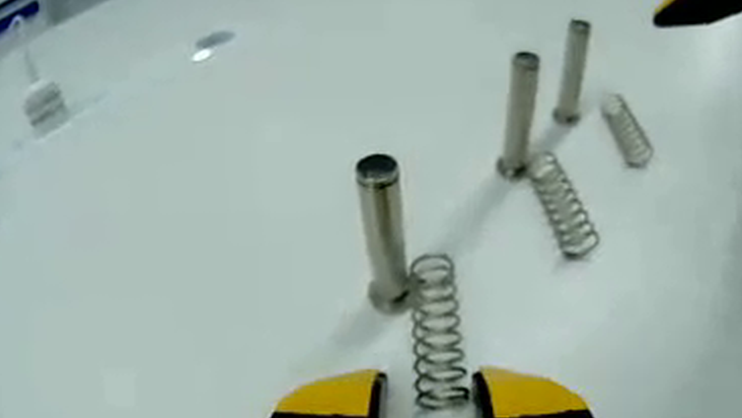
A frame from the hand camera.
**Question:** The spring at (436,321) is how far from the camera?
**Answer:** The spring at (436,321) sits about 140 mm away.

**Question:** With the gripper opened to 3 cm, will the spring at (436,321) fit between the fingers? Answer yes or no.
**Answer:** yes

